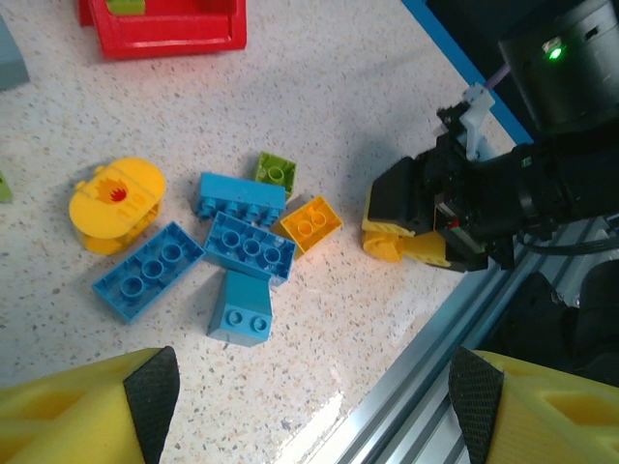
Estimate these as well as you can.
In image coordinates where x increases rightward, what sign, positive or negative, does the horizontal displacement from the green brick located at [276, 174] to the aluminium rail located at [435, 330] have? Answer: positive
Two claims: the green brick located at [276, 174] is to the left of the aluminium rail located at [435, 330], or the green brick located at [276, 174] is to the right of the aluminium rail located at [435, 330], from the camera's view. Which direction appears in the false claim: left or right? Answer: right
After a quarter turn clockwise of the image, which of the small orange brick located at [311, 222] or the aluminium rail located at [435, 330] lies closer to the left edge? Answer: the aluminium rail
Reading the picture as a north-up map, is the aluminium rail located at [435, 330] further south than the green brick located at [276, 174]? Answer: yes
